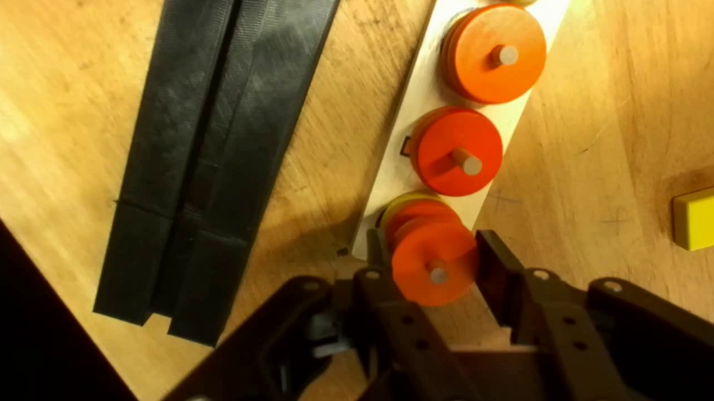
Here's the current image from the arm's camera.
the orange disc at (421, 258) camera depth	16 cm
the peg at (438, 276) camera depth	16 cm
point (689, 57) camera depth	19 cm
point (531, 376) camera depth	9 cm
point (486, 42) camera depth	16 cm
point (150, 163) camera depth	18 cm
